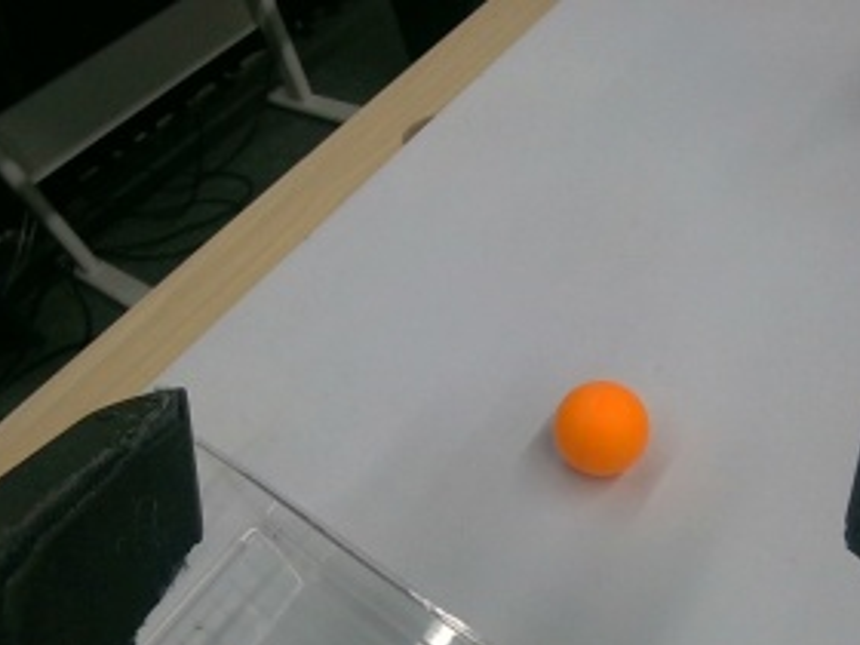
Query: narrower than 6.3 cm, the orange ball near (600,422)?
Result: Yes
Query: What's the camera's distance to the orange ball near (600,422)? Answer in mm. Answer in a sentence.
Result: The z-distance from the camera to the orange ball near (600,422) is 277 mm.
